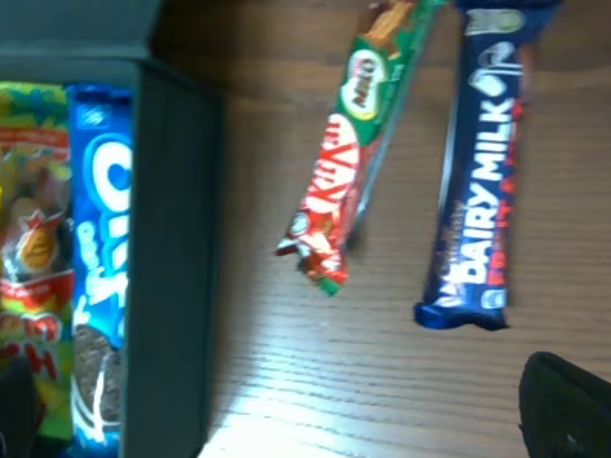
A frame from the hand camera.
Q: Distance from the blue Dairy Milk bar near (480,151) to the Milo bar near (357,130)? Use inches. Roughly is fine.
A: Around 2 inches
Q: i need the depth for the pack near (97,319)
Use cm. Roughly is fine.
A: Around 22 centimetres
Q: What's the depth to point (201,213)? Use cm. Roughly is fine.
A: Around 23 centimetres
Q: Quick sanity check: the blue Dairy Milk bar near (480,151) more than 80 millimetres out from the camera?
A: Yes
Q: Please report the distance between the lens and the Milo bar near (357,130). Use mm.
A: Around 206 millimetres
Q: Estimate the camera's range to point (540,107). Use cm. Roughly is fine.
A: Around 22 centimetres
